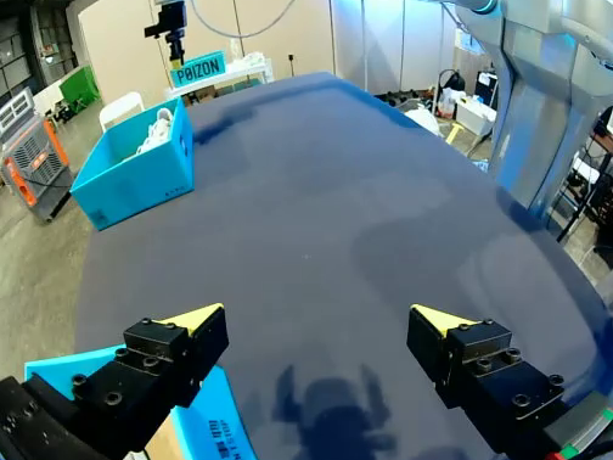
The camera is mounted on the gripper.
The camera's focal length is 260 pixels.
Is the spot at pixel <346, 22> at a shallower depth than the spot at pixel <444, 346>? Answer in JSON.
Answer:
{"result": false}
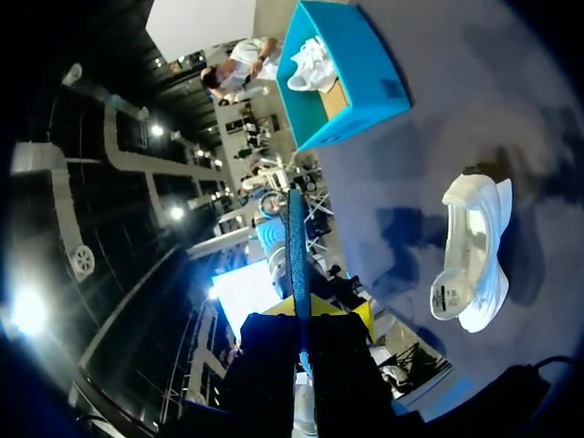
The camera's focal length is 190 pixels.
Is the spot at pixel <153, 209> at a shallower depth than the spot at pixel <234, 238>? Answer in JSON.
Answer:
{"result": true}
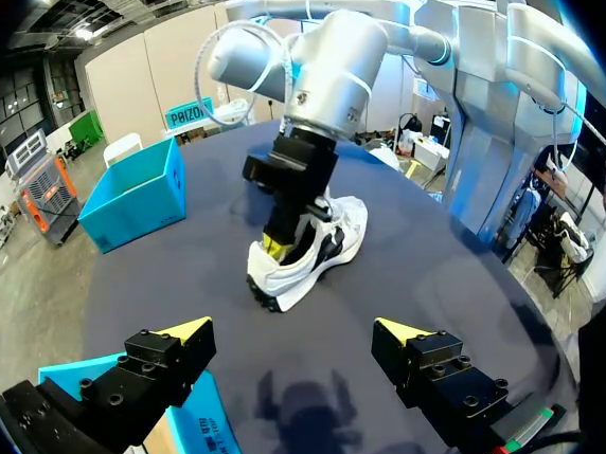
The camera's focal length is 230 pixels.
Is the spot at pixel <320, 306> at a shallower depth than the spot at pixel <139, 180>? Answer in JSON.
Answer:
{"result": true}
